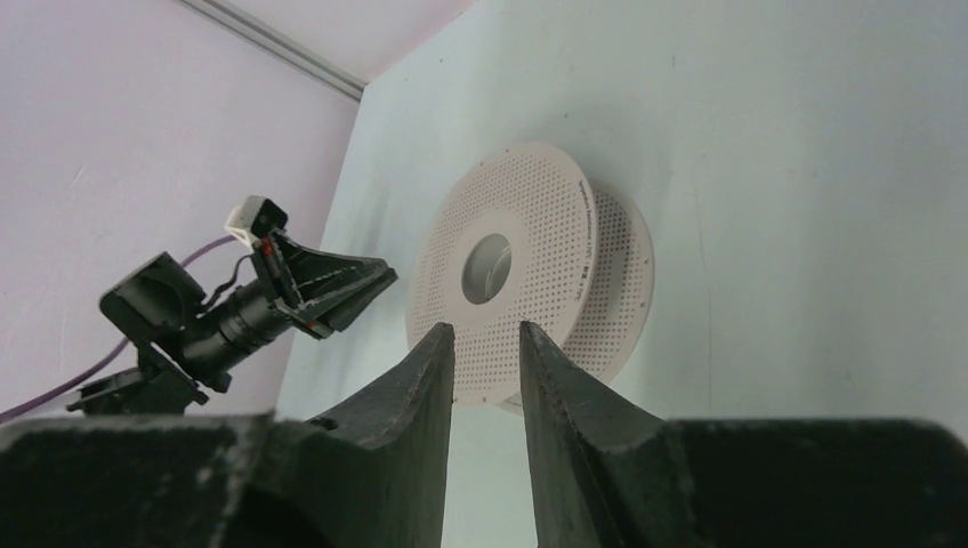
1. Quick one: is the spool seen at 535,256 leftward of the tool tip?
Nope
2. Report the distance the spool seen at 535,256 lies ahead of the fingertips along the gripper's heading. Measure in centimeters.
13.6cm
